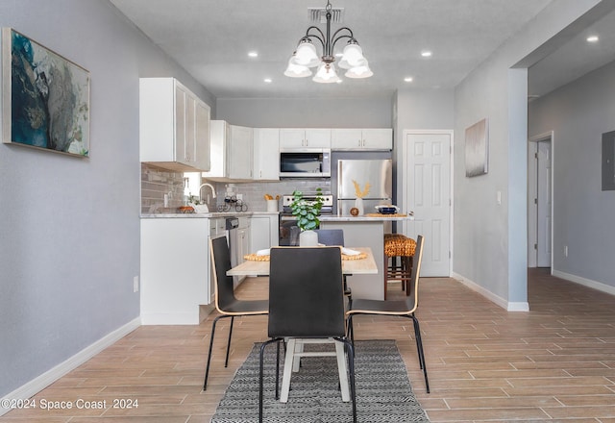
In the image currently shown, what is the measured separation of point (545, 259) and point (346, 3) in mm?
5452

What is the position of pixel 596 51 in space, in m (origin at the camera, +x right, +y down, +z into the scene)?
(2.94, -1.63, 4.59)

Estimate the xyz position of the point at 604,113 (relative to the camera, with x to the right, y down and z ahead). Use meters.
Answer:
(3.34, -1.10, 5.07)

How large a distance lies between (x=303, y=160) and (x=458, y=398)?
14.6 feet

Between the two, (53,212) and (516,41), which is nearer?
(53,212)

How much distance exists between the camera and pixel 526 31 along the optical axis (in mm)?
3885

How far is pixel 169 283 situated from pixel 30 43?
6.97 ft

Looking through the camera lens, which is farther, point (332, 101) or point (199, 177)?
point (332, 101)

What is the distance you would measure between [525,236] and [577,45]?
1.96 metres

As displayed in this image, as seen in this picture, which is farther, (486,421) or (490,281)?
(490,281)

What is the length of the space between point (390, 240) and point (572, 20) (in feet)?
8.46

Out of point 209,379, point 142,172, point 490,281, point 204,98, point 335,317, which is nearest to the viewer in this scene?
point 335,317

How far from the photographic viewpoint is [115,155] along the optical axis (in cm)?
340

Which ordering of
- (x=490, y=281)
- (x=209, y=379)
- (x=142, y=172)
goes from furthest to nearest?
(x=490, y=281)
(x=142, y=172)
(x=209, y=379)

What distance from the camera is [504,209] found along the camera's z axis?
4348mm

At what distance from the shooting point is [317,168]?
634 cm

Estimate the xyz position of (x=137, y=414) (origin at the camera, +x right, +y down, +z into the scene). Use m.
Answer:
(-0.81, 0.97, 2.14)

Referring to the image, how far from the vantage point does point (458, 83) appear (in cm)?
576

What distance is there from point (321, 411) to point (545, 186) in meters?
6.09

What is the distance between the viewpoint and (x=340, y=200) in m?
6.20

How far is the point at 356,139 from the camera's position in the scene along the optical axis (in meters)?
6.34

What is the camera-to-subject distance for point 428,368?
2.73 meters

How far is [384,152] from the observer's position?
6477 millimetres
